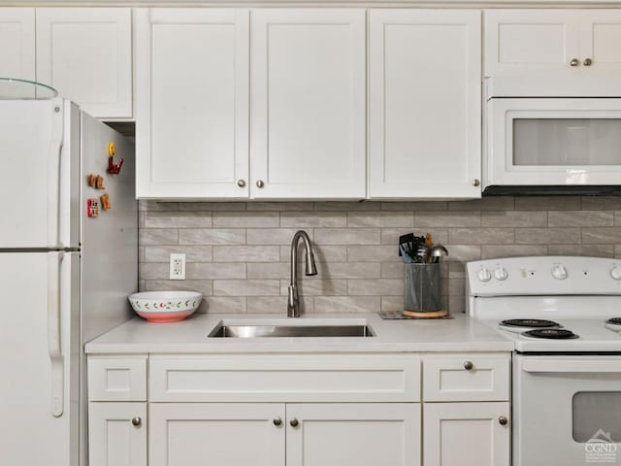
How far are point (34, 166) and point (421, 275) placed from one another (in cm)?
155

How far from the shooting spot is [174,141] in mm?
2043

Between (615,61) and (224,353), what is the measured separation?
6.37ft

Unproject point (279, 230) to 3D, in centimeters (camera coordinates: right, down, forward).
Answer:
(-14, -1, 238)

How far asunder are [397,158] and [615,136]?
0.88 metres

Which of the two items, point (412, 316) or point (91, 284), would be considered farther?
point (412, 316)

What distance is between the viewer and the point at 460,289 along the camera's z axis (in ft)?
7.85

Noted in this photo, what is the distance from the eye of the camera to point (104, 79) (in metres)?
2.04

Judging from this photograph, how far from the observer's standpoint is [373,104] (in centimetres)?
205

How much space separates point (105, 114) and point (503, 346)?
175 centimetres

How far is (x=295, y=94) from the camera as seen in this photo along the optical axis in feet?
6.72

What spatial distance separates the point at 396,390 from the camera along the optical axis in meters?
1.76

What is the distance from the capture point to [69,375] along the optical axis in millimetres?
1655

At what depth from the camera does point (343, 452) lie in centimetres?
175

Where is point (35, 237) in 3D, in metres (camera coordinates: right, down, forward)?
(-0.89, 0.01, 1.64)

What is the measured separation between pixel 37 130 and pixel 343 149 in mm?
1096

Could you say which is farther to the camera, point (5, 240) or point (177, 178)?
point (177, 178)

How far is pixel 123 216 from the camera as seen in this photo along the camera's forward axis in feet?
7.14

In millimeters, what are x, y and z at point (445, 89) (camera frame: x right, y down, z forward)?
(550, -581, 2059)

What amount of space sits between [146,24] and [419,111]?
1158 mm

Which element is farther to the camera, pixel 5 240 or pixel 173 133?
pixel 173 133
